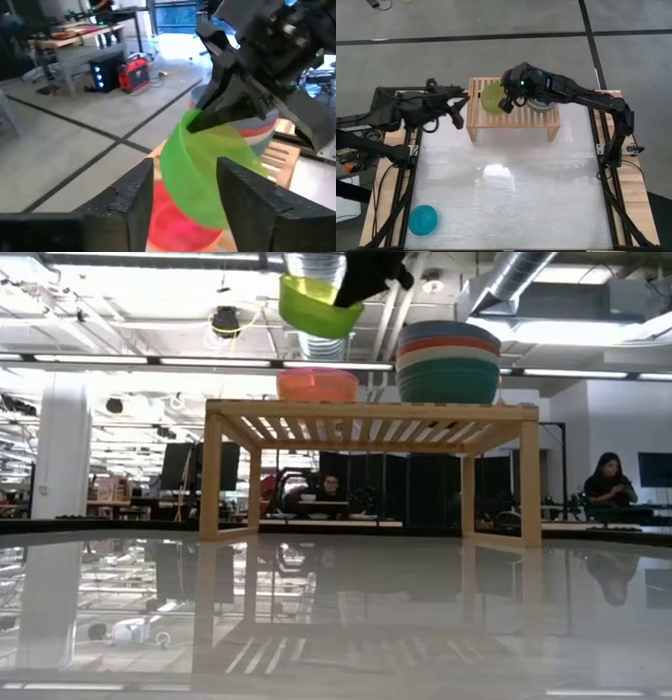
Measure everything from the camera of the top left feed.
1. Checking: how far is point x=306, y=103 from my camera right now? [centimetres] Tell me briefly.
The estimated depth of point x=306, y=103 from the camera is 18.3 centimetres.
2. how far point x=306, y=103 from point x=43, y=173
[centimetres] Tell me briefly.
A string stretched from point x=306, y=103 to point x=43, y=173 would measure 225.9 centimetres.
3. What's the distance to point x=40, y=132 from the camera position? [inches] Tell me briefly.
The depth of point x=40, y=132 is 105.4 inches.
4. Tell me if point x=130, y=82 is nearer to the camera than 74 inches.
nope
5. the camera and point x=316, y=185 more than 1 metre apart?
nope
